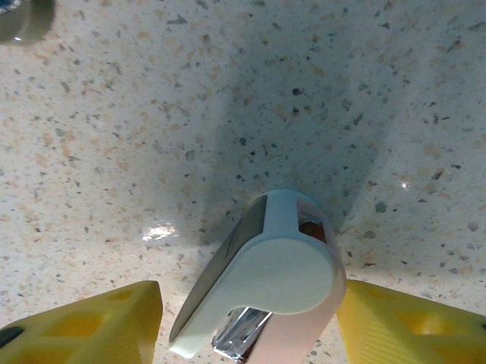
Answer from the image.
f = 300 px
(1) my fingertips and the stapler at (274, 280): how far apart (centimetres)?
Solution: ~2.9 cm
